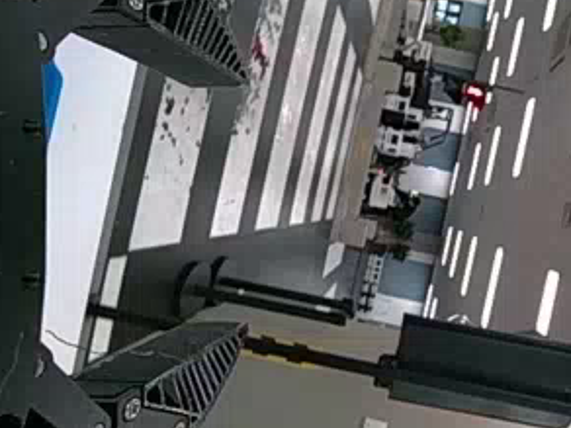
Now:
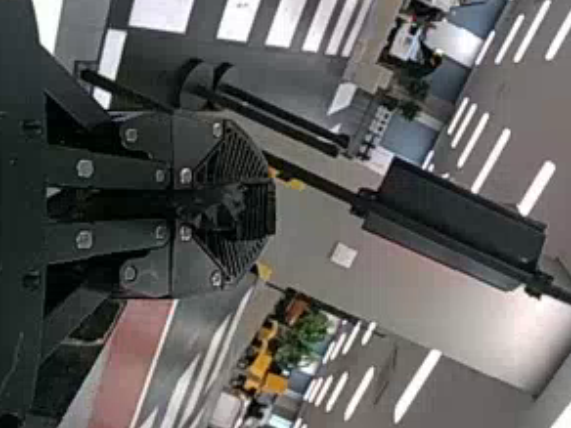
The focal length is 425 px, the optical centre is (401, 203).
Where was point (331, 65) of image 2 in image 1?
[318, 230]
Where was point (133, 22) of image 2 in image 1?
[132, 247]
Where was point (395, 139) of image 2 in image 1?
[392, 283]
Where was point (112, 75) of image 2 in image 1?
[114, 301]
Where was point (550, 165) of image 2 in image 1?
[553, 274]
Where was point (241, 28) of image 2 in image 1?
[231, 222]
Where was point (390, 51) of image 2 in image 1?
[369, 203]
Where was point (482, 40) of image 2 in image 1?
[449, 172]
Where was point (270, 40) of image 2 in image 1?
[259, 224]
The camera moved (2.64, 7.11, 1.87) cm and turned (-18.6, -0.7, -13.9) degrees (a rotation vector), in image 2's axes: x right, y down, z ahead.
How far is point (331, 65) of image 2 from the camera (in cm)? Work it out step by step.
Same point in image 1: (318, 230)
Lens distortion: small
Corrected for the turn = (318, 230) rotated by (18.6, 0.7, 13.9) degrees = (333, 70)
Shift in y = 70 - 65 = 5 px, too small to triangulate
Estimated depth: about 521.1 cm
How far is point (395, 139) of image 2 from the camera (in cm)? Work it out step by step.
Same point in image 1: (392, 283)
Lens distortion: small
Corrected for the turn = (392, 283) rotated by (18.6, 0.7, 13.9) degrees = (395, 141)
Shift in y = 141 - 139 = 2 px, too small to triangulate
Estimated depth: about 1355.9 cm
